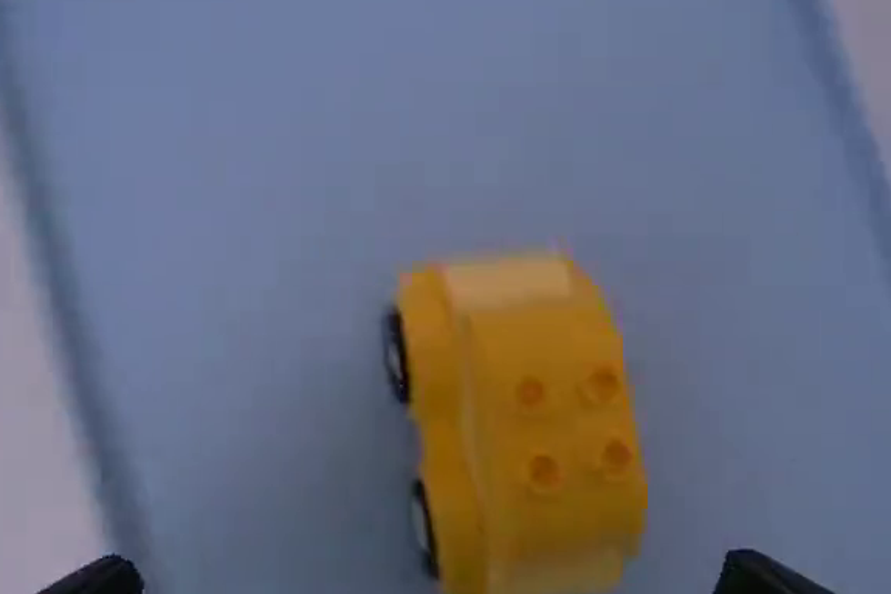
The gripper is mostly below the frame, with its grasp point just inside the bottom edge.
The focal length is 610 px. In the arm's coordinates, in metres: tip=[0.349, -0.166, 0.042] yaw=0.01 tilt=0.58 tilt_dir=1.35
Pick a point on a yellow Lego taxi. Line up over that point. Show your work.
Yellow Lego taxi: pixel (505, 363)
Where the gripper would land: (390, 519)
Offset right in the image ≈ 0.020 m
Offset up in the image ≈ 0.039 m
Image right, in the arm's axes = (cos(yaw), sin(yaw)) = (cos(0.01), sin(0.01)) = (1.000, 0.010)
Image up, in the arm's axes = (-sin(yaw), cos(yaw)) = (-0.010, 1.000)
Move = offset right * image right + offset up * image up = 0.020 * (1.000, 0.010) + 0.039 * (-0.010, 1.000) = (0.020, 0.039) m
New position = tip + move = (0.349, -0.166) + (0.020, 0.039) = (0.369, -0.127) m
Distance to move = sqrt(0.020^2 + 0.039^2) = 0.044 m
Lined up to begin with (within 0.02 m)? 0.044 >= 0.02, so no
